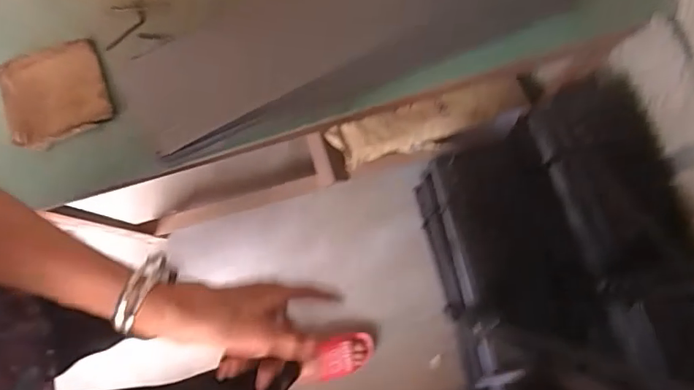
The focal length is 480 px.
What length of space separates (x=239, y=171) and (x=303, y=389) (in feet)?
1.854

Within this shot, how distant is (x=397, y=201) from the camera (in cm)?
116.7

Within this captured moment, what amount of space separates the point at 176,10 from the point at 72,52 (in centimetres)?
15.4

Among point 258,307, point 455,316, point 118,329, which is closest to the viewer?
point 118,329

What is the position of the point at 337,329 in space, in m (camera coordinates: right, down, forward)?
(-0.023, 0.333, 1.192)

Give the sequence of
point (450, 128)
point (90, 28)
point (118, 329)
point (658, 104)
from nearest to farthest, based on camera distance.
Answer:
1. point (118, 329)
2. point (90, 28)
3. point (658, 104)
4. point (450, 128)

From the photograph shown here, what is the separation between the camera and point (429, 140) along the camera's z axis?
1.095 meters

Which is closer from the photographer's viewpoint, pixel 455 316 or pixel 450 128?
pixel 455 316

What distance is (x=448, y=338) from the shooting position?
1145 mm

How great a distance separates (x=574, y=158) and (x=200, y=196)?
83.1cm

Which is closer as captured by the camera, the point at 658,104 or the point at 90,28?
the point at 90,28

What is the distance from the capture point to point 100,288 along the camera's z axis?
1.119ft

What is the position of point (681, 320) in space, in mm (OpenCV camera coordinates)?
(485, 182, 699)

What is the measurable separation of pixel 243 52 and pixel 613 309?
0.669m

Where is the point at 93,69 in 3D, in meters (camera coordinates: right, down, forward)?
(-0.354, -0.175, 0.674)

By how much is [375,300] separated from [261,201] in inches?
14.56

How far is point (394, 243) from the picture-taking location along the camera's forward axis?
3.870 feet

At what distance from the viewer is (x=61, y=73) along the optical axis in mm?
667

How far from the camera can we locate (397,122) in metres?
1.080

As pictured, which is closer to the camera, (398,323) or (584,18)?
(584,18)

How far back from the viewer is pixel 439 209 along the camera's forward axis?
982mm

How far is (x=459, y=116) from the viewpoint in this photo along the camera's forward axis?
1082 mm

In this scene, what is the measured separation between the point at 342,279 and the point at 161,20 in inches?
28.58
